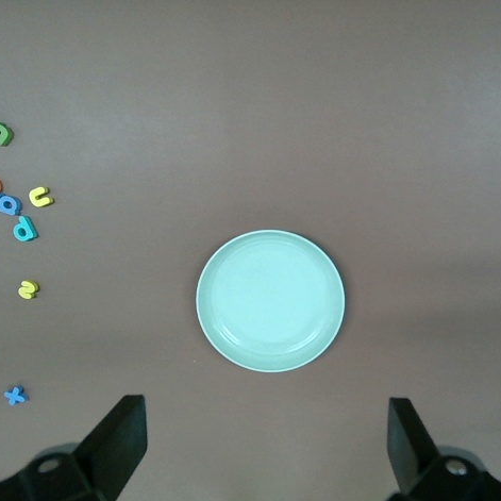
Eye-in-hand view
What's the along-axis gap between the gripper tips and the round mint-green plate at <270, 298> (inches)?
15.9 in
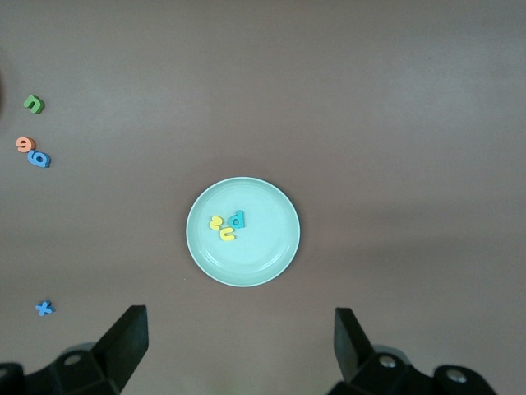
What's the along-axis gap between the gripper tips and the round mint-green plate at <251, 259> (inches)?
16.3 in
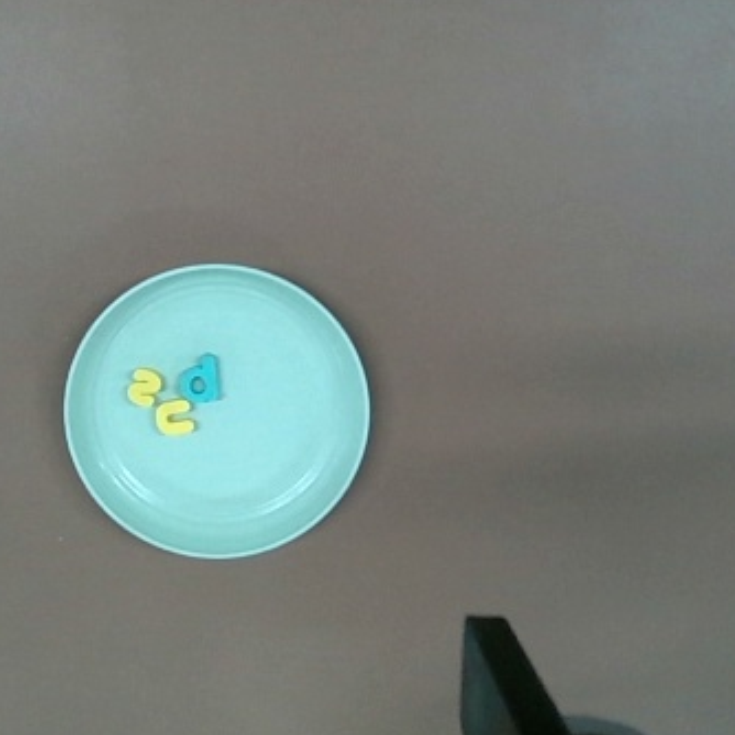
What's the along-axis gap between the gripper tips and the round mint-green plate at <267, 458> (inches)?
16.2 in
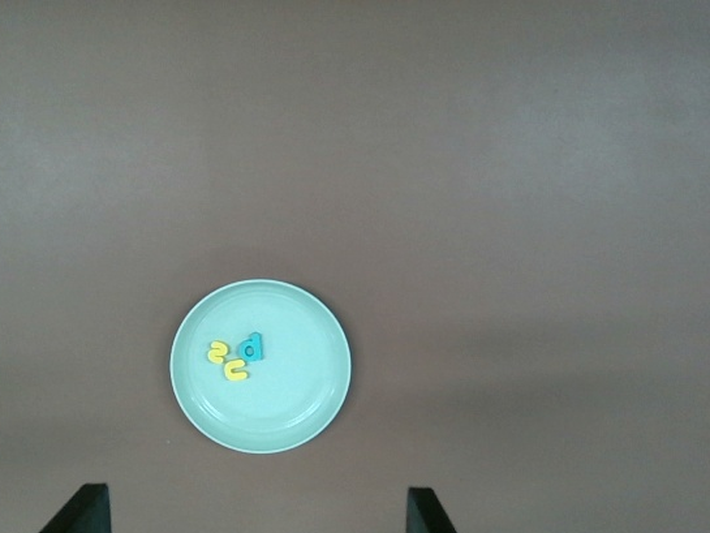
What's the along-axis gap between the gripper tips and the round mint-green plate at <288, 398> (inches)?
16.2 in
